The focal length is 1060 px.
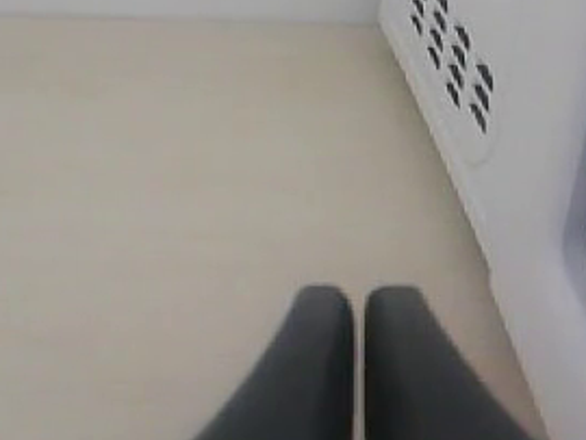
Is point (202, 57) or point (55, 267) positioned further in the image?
point (202, 57)

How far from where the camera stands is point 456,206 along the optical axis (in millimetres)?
520

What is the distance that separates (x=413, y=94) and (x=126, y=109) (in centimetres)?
15.8

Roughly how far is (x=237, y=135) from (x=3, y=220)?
5.29 inches

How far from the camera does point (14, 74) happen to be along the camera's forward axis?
0.614 metres

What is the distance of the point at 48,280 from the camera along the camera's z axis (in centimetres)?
45.8

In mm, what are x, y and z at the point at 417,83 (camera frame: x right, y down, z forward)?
(69, -76, 584)

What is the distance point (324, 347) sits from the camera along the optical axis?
3.86 inches

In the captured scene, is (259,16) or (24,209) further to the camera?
(259,16)

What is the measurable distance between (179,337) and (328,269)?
0.077 metres

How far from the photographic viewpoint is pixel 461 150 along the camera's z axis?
502 mm

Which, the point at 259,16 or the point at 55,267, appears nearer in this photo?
the point at 55,267

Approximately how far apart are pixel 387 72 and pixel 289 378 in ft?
1.855

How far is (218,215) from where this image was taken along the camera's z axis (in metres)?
0.505

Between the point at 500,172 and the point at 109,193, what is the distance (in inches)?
7.41

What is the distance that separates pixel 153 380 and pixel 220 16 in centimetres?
33.0

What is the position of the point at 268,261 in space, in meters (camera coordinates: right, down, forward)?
(-0.011, 0.018, 0.475)

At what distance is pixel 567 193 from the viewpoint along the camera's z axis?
37.4 cm

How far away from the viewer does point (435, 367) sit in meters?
0.093

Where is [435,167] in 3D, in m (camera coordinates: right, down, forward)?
(0.074, -0.027, 0.551)

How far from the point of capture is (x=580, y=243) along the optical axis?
378 mm
